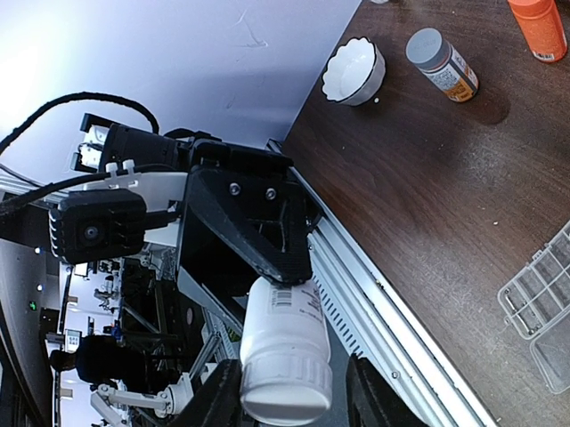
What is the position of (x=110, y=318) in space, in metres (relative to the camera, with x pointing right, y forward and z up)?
(-2.269, 3.218, -1.357)

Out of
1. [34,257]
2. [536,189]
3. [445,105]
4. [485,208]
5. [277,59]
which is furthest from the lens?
[34,257]

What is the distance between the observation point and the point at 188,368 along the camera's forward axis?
2.795m

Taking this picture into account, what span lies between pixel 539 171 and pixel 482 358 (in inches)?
8.66

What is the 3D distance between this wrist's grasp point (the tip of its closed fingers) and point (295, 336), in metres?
0.014

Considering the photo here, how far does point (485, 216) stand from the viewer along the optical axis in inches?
11.99

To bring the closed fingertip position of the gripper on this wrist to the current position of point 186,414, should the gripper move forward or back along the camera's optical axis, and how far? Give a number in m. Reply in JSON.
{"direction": "back", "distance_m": 0.033}

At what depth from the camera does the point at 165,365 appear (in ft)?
9.227

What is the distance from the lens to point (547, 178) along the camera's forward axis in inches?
9.68

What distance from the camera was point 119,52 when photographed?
51.1 cm

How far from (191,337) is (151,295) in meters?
1.202

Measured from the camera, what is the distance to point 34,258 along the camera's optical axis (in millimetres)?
3158

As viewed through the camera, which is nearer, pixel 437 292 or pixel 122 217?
pixel 122 217

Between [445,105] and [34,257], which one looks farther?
[34,257]

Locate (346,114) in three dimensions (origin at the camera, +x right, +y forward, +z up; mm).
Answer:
(108, 551, 185)

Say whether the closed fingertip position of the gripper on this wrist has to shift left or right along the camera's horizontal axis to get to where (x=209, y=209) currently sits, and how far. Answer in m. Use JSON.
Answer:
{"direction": "left", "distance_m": 0.040}

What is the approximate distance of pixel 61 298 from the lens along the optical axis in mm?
3064

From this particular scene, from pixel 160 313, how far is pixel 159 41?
149.98 inches

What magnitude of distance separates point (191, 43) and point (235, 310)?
0.618 meters

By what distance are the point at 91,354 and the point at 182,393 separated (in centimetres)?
182.5

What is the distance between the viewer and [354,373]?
8.2 cm

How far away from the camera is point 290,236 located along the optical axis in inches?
5.59

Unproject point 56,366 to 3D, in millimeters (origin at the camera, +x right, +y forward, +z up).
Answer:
(-2358, 2138, -1577)

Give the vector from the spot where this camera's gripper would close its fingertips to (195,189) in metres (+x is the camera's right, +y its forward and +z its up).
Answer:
(-0.050, 0.060, 0.066)

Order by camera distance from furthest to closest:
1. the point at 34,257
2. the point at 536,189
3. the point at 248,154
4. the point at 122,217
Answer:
the point at 34,257, the point at 536,189, the point at 248,154, the point at 122,217

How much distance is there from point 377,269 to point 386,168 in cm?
15.5

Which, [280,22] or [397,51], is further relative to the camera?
[280,22]
